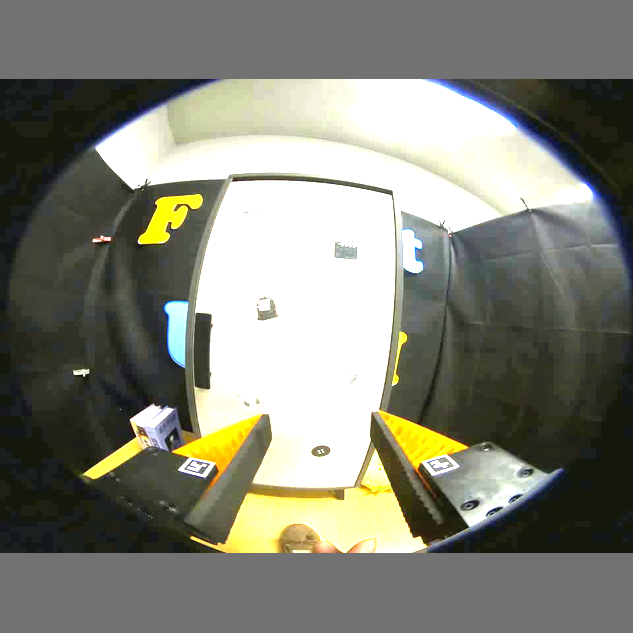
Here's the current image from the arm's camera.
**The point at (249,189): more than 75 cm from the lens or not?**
no

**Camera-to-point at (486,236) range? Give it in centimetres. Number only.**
70.8

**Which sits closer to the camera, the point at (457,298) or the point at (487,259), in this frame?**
point at (487,259)

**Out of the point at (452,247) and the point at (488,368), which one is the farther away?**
point at (452,247)

